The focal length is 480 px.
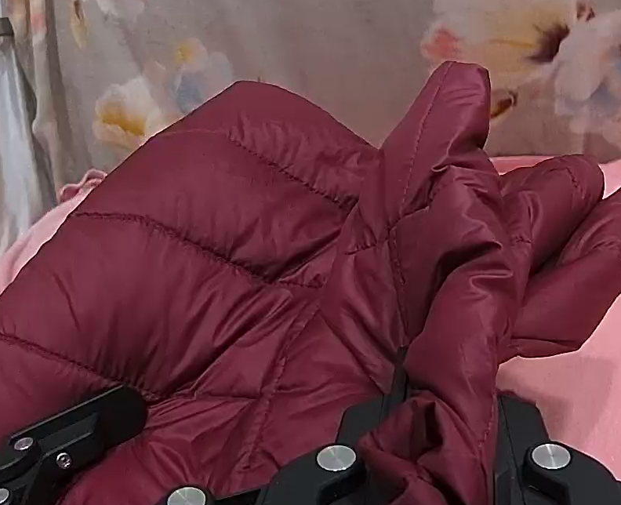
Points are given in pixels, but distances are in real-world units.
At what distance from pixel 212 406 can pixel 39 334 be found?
65 mm

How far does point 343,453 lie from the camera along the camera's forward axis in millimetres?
80

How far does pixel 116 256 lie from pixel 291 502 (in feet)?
0.388

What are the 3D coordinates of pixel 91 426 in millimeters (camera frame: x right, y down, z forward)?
(-71, 52, 134)

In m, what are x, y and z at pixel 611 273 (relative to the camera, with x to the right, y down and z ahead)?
(0.080, 0.006, 0.112)

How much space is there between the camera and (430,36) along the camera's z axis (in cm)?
48.9

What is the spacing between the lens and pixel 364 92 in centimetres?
56.8

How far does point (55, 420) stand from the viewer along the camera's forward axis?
0.127 meters

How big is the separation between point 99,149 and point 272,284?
72.5cm

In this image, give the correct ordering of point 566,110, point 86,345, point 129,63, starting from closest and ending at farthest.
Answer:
1. point 86,345
2. point 566,110
3. point 129,63

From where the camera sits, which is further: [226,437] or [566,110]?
[566,110]

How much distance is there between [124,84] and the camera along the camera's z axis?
0.707 metres

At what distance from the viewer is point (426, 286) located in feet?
0.370

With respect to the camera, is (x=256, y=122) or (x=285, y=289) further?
(x=256, y=122)

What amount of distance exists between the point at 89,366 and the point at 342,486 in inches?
4.29

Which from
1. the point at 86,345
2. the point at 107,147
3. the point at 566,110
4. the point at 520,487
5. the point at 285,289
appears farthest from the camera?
the point at 107,147

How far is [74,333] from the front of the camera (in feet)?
0.487

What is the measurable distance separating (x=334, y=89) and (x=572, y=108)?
0.291m

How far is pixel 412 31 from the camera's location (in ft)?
1.620

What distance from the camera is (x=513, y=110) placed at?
1.680 ft

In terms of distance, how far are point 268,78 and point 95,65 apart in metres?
0.325

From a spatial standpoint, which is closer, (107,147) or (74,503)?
(74,503)

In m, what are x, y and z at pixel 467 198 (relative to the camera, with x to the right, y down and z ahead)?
(0.037, -0.013, 0.110)
